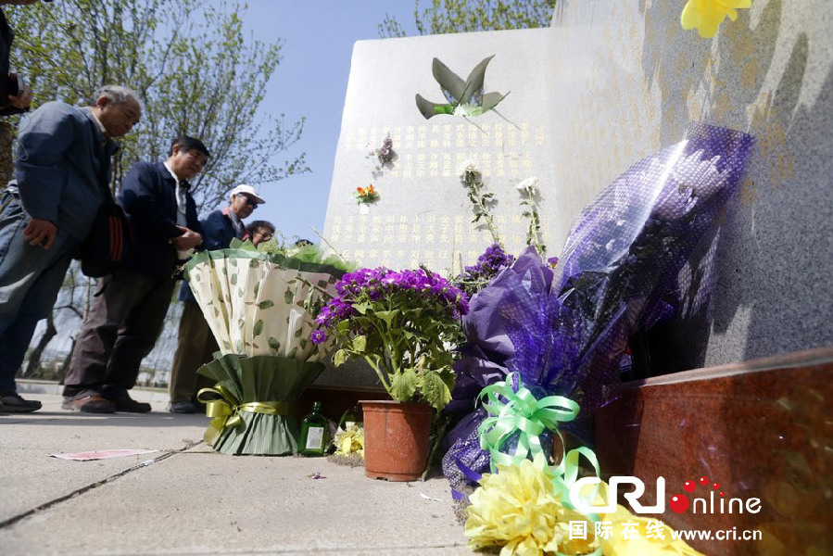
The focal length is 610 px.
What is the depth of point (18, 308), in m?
1.925
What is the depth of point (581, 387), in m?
1.113
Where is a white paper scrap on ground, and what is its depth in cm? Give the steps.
Position in the image: (102, 454)
Edges: (53, 457), (157, 450)
Size in the image = √((157 − 53)² + (457 − 450)²) = 104 px
True size ≈ 22.6 cm
Depth = focal length × true size / size in the image = 610 × 22.6 / 104 = 132.6 cm
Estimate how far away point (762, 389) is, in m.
0.738
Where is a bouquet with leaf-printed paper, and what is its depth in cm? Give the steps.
Position in the image: (259, 342)
Edges: (254, 453), (261, 251)
Size in the image = √((261 − 254)² + (453 − 251)²) = 202 px
True size ≈ 52.5 cm
Depth = focal length × true size / size in the image = 610 × 52.5 / 202 = 158.5 cm
